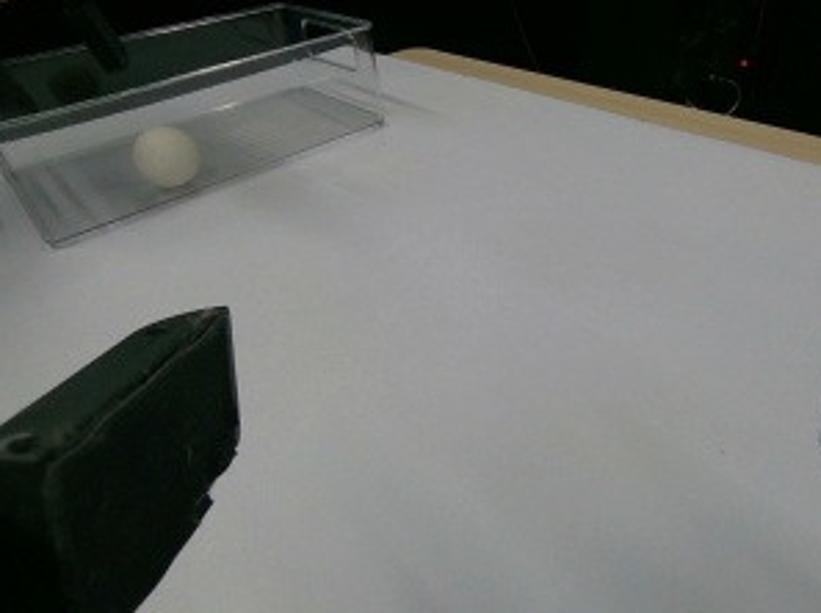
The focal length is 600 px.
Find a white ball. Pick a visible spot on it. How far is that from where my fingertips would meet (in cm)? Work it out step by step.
Where the fingertips would meet: pixel (516, 316), depth ≈ 11.2 cm
White ball: pixel (167, 156), depth ≈ 39.8 cm
Forward = object depth − fingertip depth = 39.8 − 11.2 = 28.6 cm
Right of the fingertips ≈ -20.9 cm
Down from the fingertips ≈ -9.0 cm
Distance = √(forward² + right² + down²) = √(28.6² + (-20.9)² + (-9.0)²) = 36.5 cm
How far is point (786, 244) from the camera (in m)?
0.309
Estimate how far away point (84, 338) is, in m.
0.293
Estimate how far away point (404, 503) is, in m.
0.204
